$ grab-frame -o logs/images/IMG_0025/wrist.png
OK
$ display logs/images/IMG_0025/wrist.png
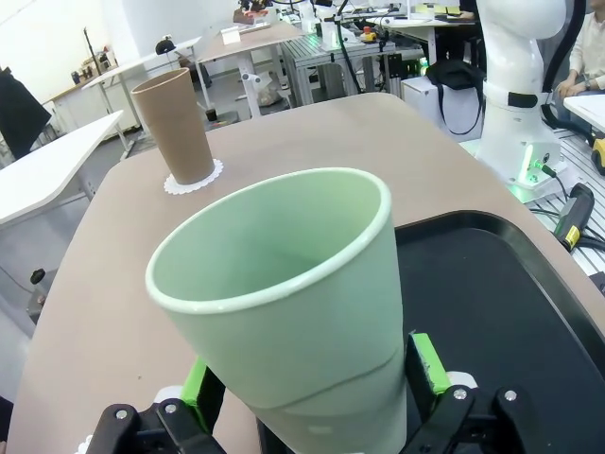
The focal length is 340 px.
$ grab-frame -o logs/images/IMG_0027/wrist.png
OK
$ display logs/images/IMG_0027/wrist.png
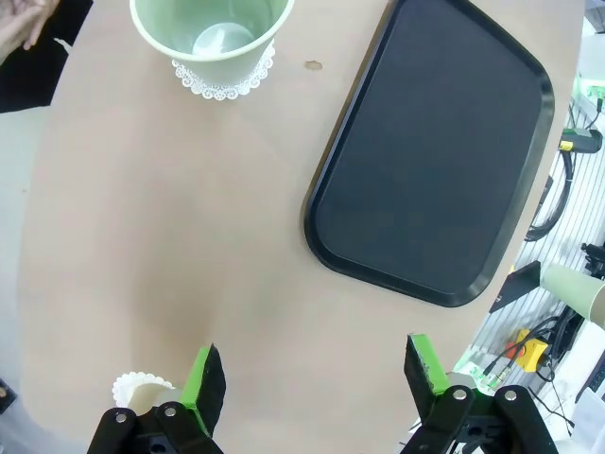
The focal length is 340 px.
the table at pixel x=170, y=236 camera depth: 0.32 m
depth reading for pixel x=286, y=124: 0.31 m
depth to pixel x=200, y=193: 0.32 m
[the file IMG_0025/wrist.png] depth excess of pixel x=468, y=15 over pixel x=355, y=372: 1.63 m
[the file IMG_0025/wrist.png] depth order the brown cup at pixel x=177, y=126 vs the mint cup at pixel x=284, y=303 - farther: the brown cup
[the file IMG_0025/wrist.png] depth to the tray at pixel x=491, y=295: 0.25 m
